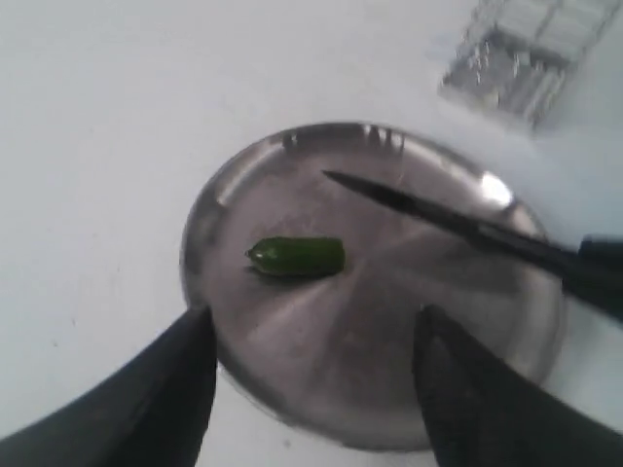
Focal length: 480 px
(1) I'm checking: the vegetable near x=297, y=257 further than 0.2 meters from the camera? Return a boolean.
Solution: True
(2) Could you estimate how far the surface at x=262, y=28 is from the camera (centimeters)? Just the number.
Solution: 51.1
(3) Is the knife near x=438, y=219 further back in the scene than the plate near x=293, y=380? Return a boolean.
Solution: True
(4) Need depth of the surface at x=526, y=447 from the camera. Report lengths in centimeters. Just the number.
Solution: 6.3
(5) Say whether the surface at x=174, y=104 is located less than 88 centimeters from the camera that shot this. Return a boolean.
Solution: True
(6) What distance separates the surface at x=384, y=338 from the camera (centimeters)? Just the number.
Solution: 30.1
